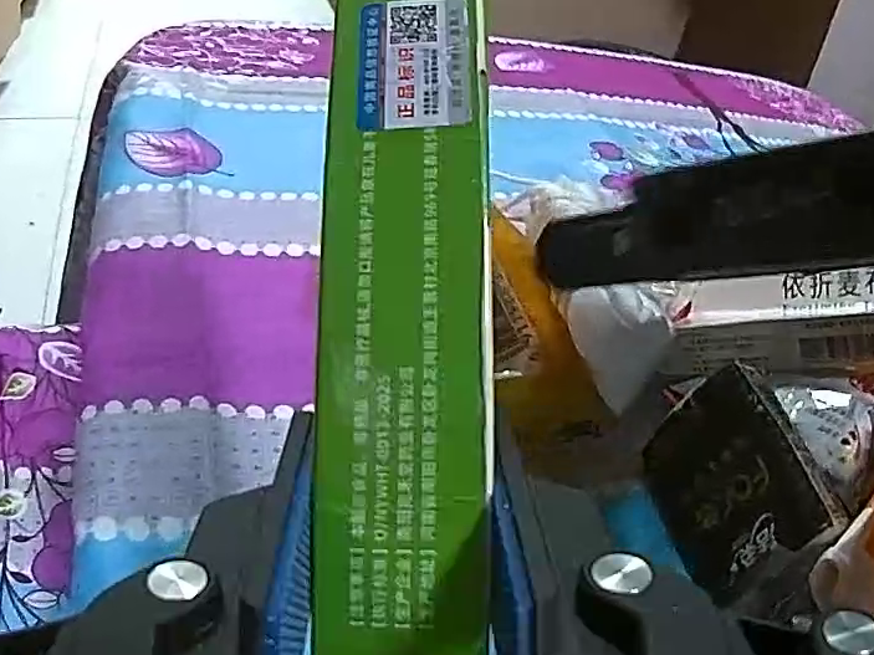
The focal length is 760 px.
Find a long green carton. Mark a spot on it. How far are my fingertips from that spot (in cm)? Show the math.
Where the fingertips would meet: at (400, 449), depth ≈ 13.1 cm
Long green carton: at (408, 225), depth ≈ 11.1 cm
Forward = object depth − fingertip depth = 11.1 − 13.1 = -2.0 cm
Right of the fingertips ≈ 0.1 cm
Down from the fingertips ≈ -3.8 cm
Total distance = √(forward² + right² + down²) = √((-2.0)² + 0.1² + (-3.8)²) = 4.3 cm
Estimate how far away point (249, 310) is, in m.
0.26
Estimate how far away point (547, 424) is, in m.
0.22
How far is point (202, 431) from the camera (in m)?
0.21
